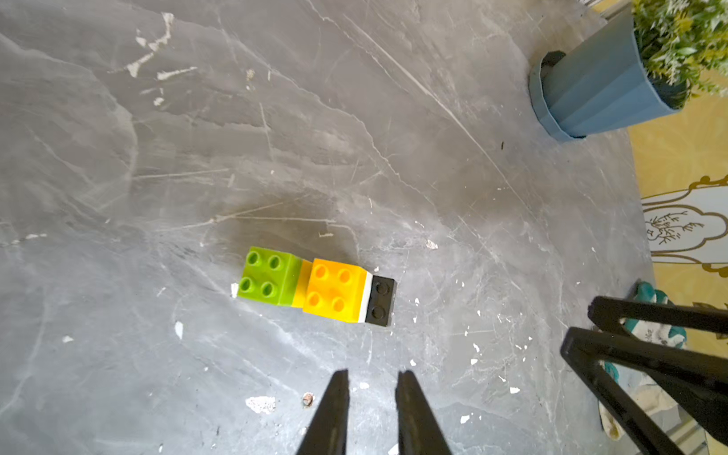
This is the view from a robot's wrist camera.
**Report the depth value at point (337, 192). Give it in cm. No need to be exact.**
28

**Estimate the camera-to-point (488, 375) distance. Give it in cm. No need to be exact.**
34

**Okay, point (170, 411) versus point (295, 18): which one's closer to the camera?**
point (170, 411)

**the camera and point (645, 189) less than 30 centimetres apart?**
nope

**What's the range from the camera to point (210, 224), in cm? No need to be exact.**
23

